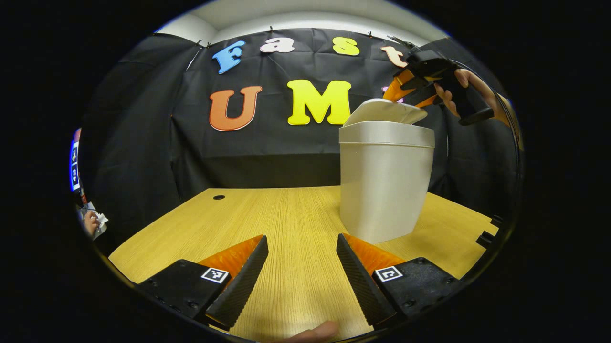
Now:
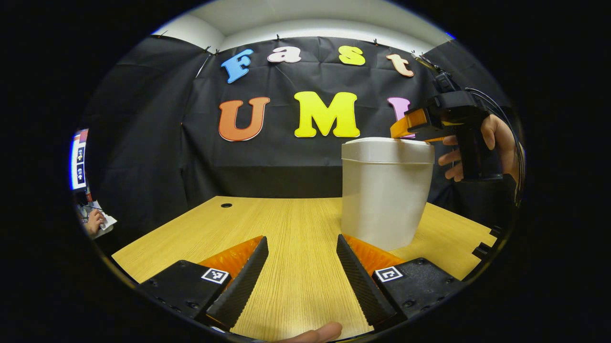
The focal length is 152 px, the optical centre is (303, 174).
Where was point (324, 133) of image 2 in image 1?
[318, 120]
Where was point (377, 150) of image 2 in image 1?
[378, 131]
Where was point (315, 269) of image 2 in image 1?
[317, 261]
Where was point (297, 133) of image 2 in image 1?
[290, 121]
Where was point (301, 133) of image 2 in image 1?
[295, 120]
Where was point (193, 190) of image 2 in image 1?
[184, 183]
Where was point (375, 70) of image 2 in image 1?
[369, 60]
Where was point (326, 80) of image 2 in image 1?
[320, 69]
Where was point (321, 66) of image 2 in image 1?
[314, 56]
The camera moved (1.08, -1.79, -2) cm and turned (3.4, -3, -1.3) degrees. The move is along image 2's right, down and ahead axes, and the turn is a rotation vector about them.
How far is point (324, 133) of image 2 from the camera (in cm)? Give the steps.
Same point in image 1: (318, 120)
Lens distortion: too large to triangulate
Depth: about 71.3 cm
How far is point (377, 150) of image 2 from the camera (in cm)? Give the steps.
Same point in image 1: (378, 131)
Lens distortion: too large to triangulate
Depth: about 24.1 cm
